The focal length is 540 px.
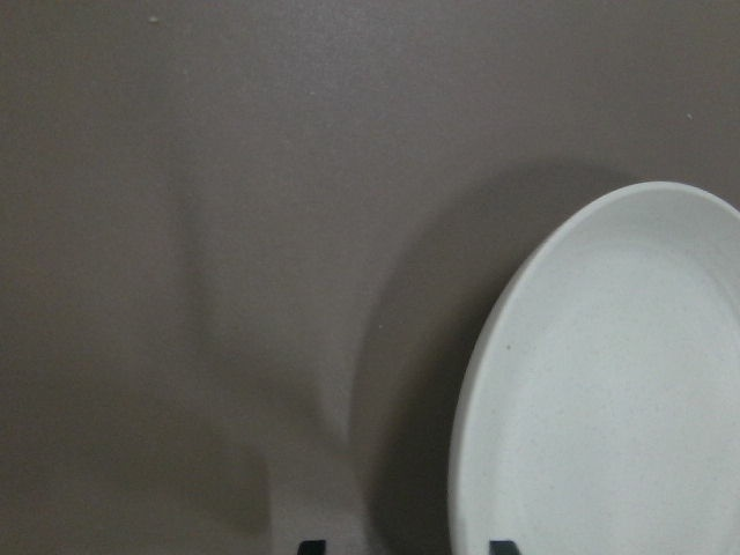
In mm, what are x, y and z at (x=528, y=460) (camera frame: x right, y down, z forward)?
(56, 64, 191)

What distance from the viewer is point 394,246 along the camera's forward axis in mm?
181

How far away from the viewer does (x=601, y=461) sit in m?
0.208

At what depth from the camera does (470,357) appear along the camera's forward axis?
0.191 metres

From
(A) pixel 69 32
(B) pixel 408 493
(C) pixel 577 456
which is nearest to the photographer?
(A) pixel 69 32

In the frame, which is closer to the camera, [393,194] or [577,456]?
[393,194]

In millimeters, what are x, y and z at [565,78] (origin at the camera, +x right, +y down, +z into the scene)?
(78, -81, 214)

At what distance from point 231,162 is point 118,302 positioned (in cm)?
5.1

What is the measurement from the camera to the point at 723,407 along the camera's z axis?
239 millimetres

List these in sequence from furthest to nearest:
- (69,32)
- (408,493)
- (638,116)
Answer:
1. (638,116)
2. (408,493)
3. (69,32)

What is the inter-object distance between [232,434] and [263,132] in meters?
0.091

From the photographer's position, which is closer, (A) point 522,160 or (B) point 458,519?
(B) point 458,519

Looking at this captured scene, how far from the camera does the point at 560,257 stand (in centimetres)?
19.2

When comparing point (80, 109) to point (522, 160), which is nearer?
point (80, 109)

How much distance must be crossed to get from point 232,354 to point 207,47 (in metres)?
0.091

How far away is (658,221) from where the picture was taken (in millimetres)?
208

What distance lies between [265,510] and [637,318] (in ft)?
0.526

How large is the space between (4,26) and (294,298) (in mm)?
105

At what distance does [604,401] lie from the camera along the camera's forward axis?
0.209 metres

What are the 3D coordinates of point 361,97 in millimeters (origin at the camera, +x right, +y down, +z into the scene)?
(-3, -60, 178)

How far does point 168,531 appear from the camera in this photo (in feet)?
0.495

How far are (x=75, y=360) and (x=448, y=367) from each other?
4.52 inches

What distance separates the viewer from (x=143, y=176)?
15.0 cm
